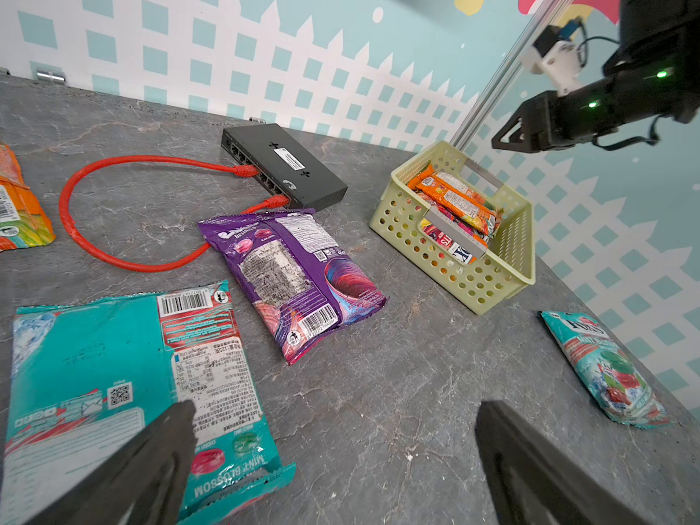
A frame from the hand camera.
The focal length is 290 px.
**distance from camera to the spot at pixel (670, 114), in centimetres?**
approximately 32.4 centimetres

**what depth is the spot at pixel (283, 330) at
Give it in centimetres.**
approximately 24.4 centimetres

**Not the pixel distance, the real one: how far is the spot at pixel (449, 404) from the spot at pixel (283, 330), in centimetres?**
approximately 17.9 centimetres

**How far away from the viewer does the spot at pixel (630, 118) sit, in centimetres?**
approximately 34.8 centimetres

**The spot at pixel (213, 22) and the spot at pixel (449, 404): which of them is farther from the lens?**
the spot at pixel (213, 22)

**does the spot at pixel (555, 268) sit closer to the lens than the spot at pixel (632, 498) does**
nope

